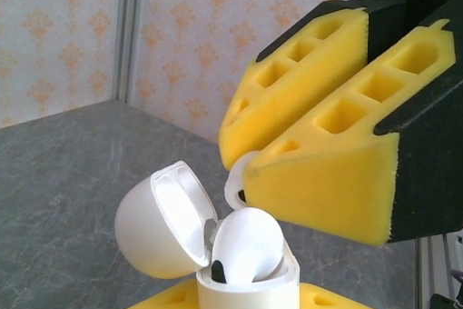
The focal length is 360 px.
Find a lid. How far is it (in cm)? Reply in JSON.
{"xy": [163, 214], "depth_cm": 6.3}
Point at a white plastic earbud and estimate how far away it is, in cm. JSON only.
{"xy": [248, 244], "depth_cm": 7.0}
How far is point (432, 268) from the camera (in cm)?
56.8
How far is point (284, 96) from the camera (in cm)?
10.9
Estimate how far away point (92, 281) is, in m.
0.388
